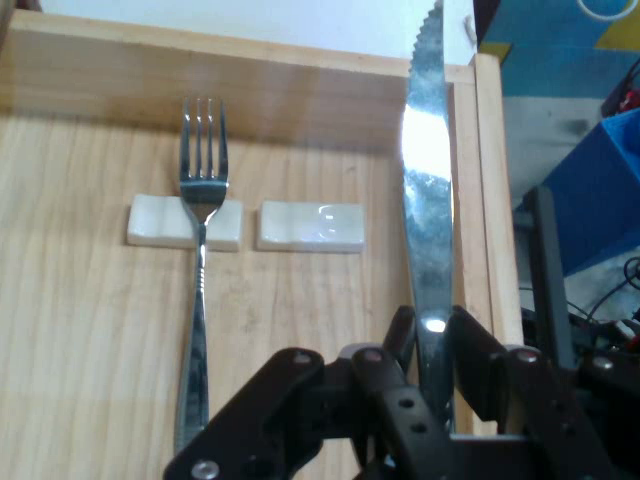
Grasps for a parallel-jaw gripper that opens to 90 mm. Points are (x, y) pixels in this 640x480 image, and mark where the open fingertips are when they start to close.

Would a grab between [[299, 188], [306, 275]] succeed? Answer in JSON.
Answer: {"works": true}

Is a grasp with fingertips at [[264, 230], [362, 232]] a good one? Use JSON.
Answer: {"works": false, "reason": "finger_hits_object"}

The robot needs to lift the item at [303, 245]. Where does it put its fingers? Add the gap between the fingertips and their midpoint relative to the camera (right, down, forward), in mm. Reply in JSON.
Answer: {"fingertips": [[309, 197], [310, 265]], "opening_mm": 53, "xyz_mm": [-8, -6, 434]}

